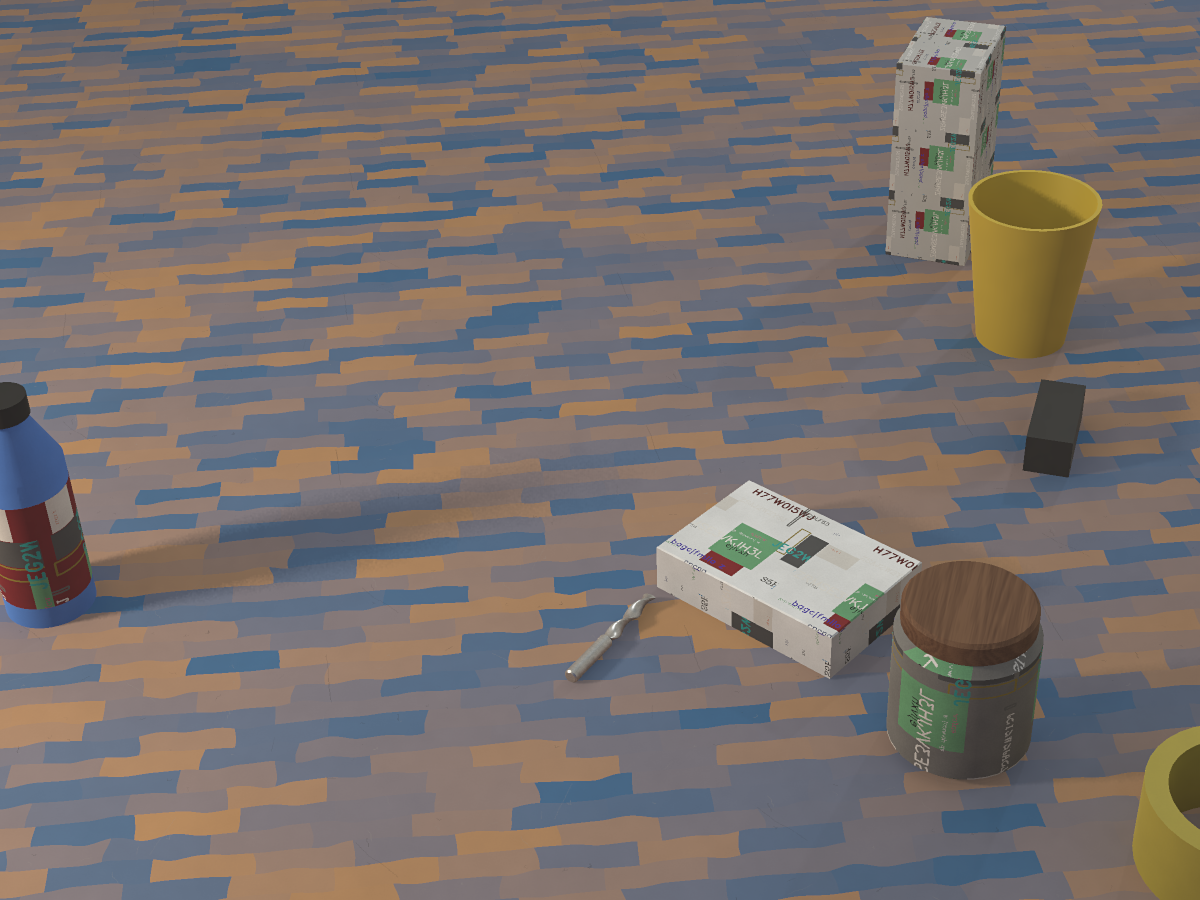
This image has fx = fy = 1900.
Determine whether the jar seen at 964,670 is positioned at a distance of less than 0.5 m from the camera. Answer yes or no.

no

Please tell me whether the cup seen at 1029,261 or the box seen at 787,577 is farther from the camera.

cup

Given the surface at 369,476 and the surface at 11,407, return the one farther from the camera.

surface at 369,476

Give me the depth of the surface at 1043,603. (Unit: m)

1.142

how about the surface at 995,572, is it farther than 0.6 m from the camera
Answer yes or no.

yes

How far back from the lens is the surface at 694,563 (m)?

1.134

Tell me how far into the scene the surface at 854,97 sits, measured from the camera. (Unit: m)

1.734

